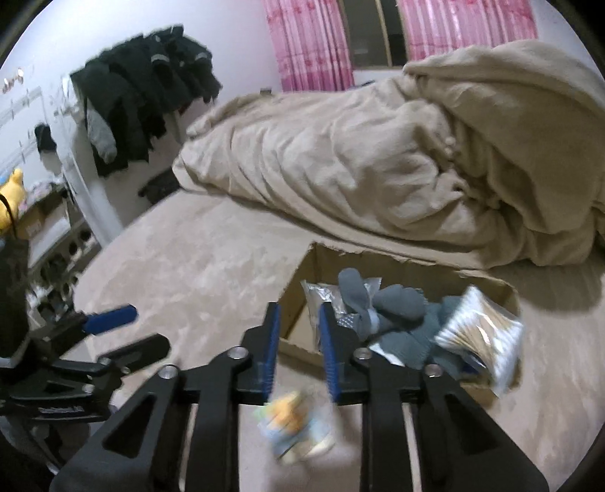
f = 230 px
Q: Camera distance of the cardboard box at (298, 287)? Roughly is fine.
A: 26 cm
Q: Camera distance of point (119, 321)? Roughly is fine.
A: 16 cm
Q: Camera distance of point (450, 307)? Roughly is fine.
A: 19 cm
Q: Camera distance of point (318, 410)? Roughly is fine.
A: 19 cm
Q: Camera distance of point (352, 390)? Roughly is fine.
A: 6 cm
Q: Camera distance of point (479, 189)? Roughly is fine.
A: 27 cm
Q: Estimate depth: point (220, 138). Roughly is fine.
A: 54 cm
Q: What's the depth to point (119, 189)? Roughly is fine.
A: 133 cm
